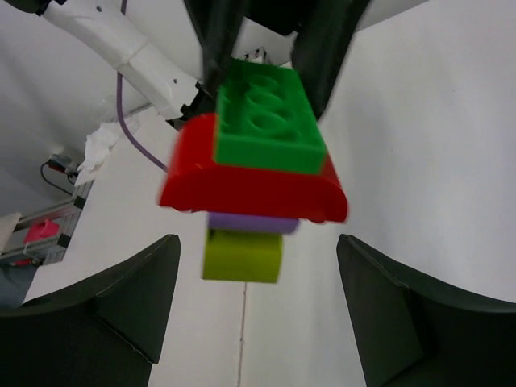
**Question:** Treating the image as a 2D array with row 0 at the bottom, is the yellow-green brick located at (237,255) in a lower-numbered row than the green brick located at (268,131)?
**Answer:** Yes

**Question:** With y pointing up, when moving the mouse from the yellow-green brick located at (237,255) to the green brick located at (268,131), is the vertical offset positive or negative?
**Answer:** Positive

